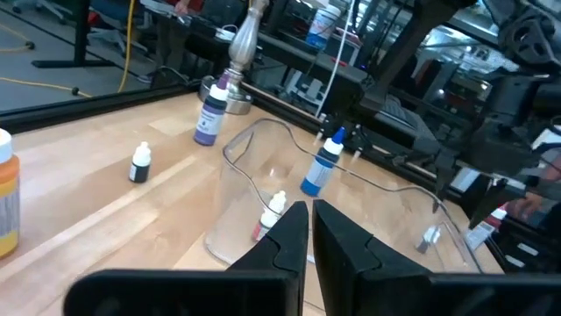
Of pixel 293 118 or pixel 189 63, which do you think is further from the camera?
pixel 189 63

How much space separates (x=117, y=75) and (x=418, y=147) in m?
3.289

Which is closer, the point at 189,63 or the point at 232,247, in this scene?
the point at 232,247

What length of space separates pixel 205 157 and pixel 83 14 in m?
3.106

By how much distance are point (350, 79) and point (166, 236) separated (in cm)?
90.0

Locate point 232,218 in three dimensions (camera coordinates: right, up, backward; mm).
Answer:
(-62, -70, -349)

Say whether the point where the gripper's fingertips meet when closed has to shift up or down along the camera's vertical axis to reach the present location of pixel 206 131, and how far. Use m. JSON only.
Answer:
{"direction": "up", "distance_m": 0.068}

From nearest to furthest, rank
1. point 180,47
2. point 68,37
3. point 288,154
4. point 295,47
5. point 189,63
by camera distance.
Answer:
point 288,154
point 295,47
point 180,47
point 189,63
point 68,37

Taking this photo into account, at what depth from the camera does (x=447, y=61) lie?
126.32 inches

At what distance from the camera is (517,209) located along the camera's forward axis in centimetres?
73.3

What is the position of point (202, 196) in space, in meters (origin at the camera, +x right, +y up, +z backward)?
(-0.103, -0.044, -0.361)

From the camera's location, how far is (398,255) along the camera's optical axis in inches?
2.47

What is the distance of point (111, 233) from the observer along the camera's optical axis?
0.264 metres

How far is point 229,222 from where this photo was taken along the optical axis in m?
0.338

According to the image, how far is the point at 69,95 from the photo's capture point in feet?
7.403

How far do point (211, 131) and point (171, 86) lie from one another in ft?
0.742

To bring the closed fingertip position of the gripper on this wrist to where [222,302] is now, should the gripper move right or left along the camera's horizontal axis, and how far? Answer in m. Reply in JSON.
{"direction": "left", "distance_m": 0.018}

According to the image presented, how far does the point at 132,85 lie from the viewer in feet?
9.367

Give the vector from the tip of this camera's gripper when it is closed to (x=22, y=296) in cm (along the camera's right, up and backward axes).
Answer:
(-18.9, -7.4, -8.4)

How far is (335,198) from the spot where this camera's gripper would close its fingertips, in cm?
39.8

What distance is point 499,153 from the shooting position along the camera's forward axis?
0.334 m

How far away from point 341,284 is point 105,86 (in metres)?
3.149

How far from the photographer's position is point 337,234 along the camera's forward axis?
0.239 ft

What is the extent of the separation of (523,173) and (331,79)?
74.3cm

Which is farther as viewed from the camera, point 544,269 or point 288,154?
point 544,269

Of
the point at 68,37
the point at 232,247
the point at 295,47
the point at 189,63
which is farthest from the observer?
the point at 68,37

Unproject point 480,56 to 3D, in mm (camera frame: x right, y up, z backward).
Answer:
(2194, 1161, -3116)
